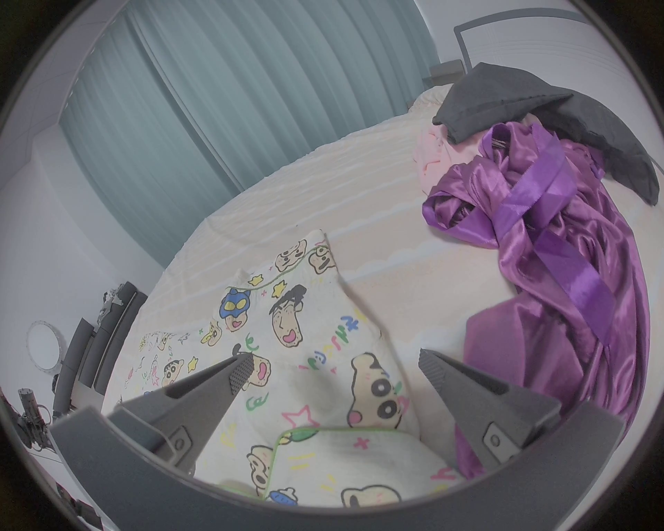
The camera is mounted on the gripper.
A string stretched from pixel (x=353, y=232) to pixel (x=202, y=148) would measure 59.1 inches.
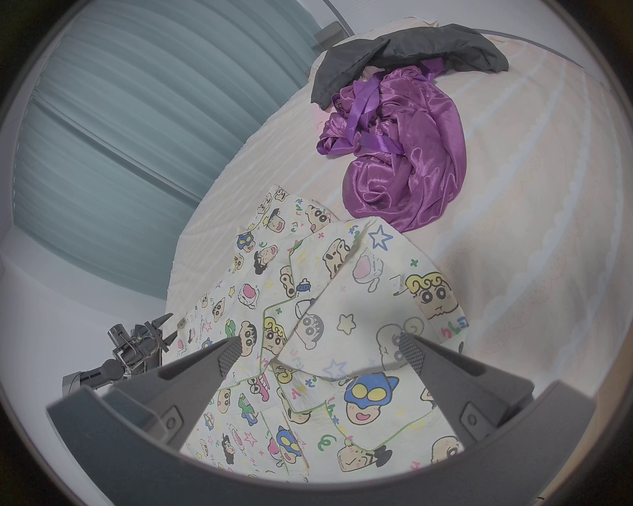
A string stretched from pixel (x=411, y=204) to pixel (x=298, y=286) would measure 6.3 inches.
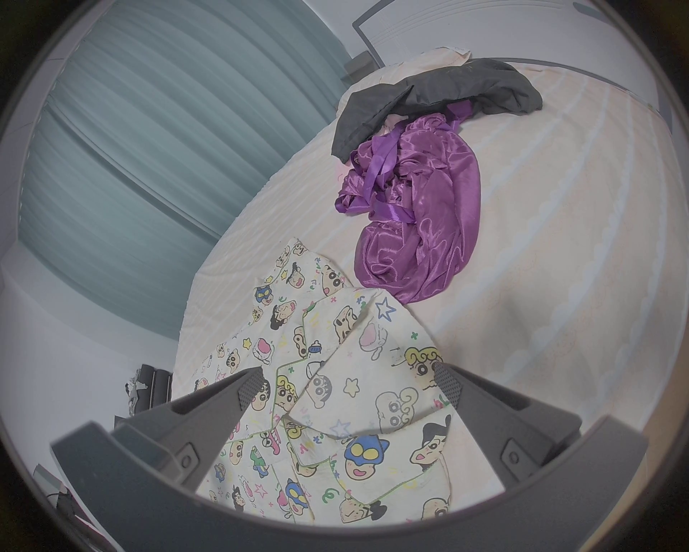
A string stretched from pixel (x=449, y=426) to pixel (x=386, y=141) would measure 14.1 inches.
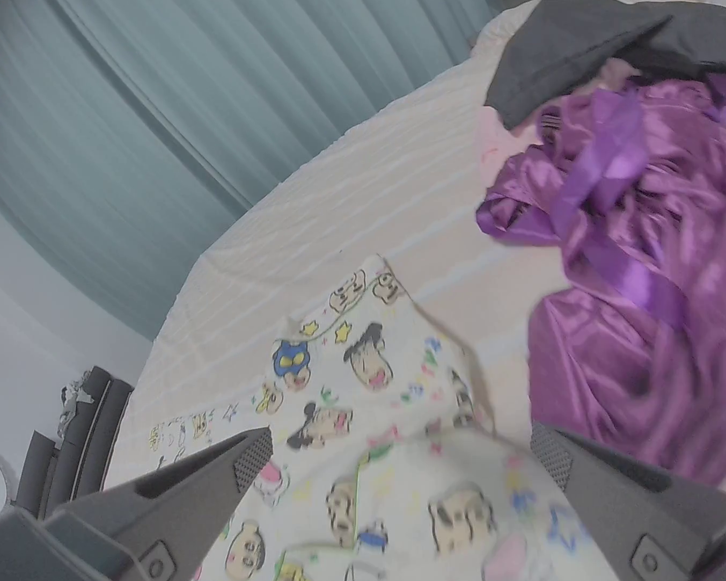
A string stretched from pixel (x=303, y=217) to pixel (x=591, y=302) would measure 21.7 inches.
